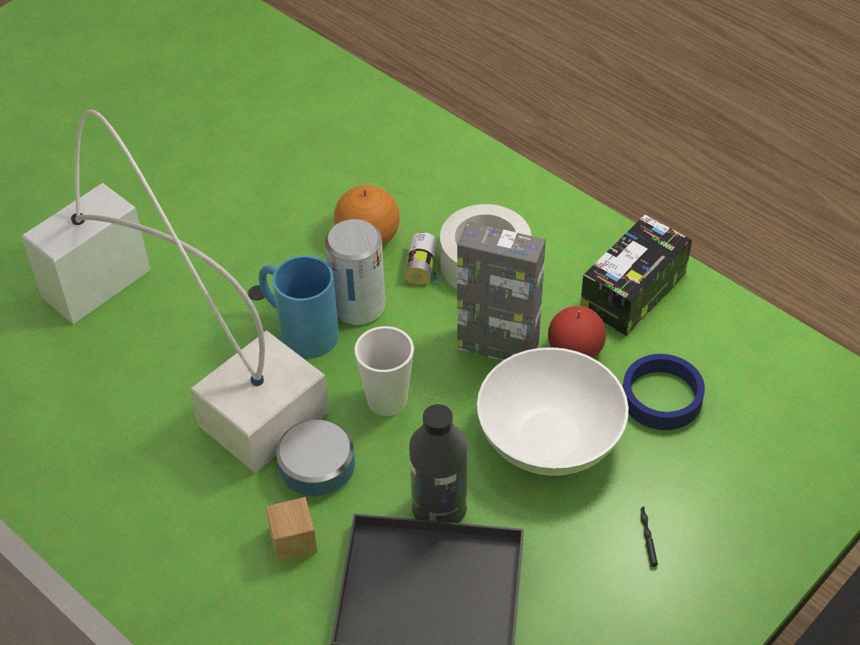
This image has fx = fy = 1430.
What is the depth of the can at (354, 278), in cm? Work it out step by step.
True size ~ 13.1 cm
Edges: (351, 219), (358, 324)
Size in pixels = sqrt((358 - 351)**2 + (324 - 219)**2) = 105 px
Distance from the camera = focal length * true size / size in pixels = 1430 * 13.1 / 105 = 178.4 cm
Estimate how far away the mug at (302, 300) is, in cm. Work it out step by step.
True size ~ 12.1 cm
Edges: (290, 258), (319, 356)
Size in pixels = sqrt((319 - 290)**2 + (356 - 258)**2) = 102 px
Distance from the camera = focal length * true size / size in pixels = 1430 * 12.1 / 102 = 169.6 cm
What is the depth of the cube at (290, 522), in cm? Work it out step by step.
True size ~ 5.9 cm
Edges: (285, 501), (298, 556)
Size in pixels = sqrt((298 - 285)**2 + (556 - 501)**2) = 57 px
Distance from the camera = focal length * true size / size in pixels = 1430 * 5.9 / 57 = 148.0 cm
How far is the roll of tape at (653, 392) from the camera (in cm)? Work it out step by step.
True size ~ 9.0 cm
Edges: (624, 392), (704, 392)
Size in pixels = 704 - 624 = 80 px
Distance from the camera = focal length * true size / size in pixels = 1430 * 9.0 / 80 = 160.9 cm
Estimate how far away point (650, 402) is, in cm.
165.0
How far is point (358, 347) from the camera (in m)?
1.594
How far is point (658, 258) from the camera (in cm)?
171.1
